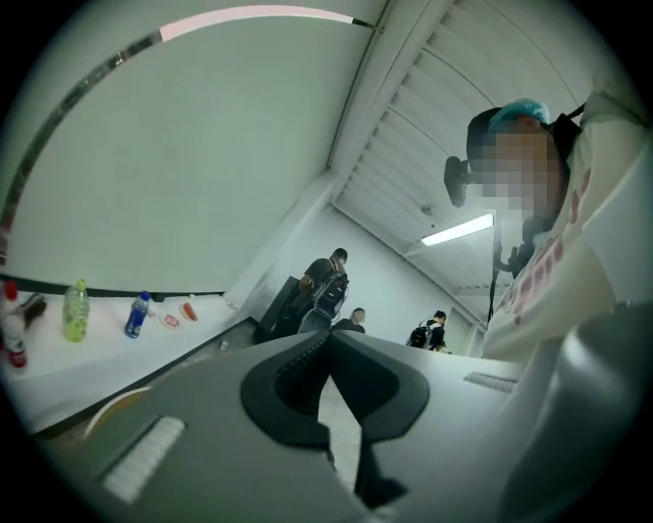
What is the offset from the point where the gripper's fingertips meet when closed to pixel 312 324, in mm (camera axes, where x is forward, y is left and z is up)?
(1322, 160, -602)

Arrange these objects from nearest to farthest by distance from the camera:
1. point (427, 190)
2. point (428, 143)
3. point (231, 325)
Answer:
1. point (428, 143)
2. point (231, 325)
3. point (427, 190)

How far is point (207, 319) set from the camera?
96.9 cm

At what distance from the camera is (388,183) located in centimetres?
212.2

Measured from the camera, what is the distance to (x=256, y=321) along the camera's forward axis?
7.989 ft

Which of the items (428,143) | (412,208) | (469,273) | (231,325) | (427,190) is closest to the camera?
(428,143)

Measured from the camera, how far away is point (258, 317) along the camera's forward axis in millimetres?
2543

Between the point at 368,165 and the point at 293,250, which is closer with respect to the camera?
the point at 368,165

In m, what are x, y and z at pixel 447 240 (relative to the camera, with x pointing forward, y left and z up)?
(1.878, -1.699, 0.240)

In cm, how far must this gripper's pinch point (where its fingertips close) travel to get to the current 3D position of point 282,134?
111.0

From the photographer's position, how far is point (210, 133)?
0.409 meters

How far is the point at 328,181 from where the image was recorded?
207.6cm

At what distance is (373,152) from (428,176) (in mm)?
780

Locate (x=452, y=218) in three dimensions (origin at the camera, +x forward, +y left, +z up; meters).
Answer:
(1.907, -1.858, 0.588)

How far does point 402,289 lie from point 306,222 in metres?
2.534

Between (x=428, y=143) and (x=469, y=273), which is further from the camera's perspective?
(x=469, y=273)

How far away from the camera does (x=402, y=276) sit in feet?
10.744

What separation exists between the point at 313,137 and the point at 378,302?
299.8 cm

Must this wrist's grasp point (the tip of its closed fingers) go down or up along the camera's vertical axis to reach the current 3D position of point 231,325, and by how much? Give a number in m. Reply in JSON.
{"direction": "down", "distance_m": 0.767}

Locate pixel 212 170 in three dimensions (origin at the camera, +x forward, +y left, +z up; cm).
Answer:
(54.5, 52.2, 39.5)

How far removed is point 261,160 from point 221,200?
344mm

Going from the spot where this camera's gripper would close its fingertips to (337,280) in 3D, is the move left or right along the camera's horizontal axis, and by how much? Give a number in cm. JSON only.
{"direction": "right", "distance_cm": 8.4}

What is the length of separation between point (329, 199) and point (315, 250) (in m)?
1.053

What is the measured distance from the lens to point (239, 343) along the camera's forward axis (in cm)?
156.0

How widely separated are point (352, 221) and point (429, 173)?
6.002 feet

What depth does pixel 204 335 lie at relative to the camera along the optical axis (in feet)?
3.130

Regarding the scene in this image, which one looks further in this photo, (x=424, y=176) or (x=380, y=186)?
(x=380, y=186)
